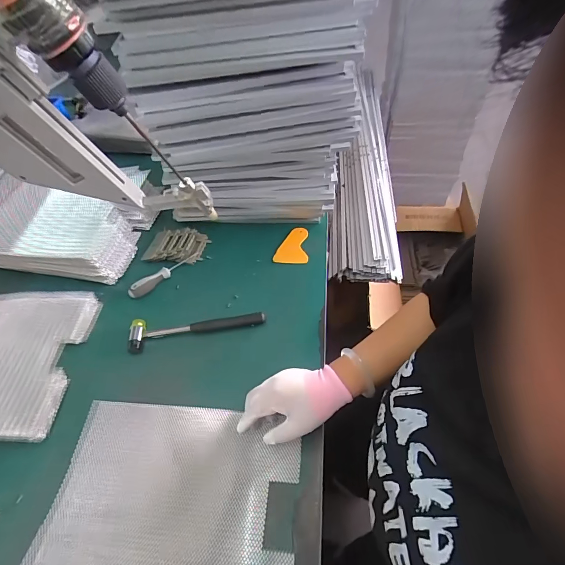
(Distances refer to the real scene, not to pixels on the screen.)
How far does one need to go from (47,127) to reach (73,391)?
18.81 inches

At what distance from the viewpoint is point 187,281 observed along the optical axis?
706mm

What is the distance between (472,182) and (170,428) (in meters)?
1.152

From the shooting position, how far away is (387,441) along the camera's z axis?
0.338 metres

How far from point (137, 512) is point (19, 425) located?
22.9 centimetres

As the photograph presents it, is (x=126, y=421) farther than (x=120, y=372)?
No

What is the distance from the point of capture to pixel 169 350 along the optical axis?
0.618 m

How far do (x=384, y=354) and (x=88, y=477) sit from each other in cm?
46.1

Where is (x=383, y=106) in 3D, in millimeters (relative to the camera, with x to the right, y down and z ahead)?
(515, -900, 1762)

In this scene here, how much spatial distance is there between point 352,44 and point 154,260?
0.532m

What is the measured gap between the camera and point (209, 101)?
1.753ft

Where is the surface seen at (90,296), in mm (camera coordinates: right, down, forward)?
(-382, 28, 686)

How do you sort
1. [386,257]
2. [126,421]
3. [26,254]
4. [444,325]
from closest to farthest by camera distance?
1. [444,325]
2. [126,421]
3. [26,254]
4. [386,257]

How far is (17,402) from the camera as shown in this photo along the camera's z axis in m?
0.546

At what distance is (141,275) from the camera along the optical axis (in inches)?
28.45

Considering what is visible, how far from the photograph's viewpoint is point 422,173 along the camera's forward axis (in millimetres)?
1600

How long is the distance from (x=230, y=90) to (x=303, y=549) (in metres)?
0.640

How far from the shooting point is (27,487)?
497 mm

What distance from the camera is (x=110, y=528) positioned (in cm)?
46.3

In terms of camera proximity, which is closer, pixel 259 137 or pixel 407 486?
pixel 407 486

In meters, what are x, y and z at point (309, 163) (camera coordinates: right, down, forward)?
(0.050, -0.222, 0.643)

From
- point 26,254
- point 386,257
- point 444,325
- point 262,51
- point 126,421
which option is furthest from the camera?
point 386,257

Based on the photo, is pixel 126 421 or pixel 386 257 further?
pixel 386 257
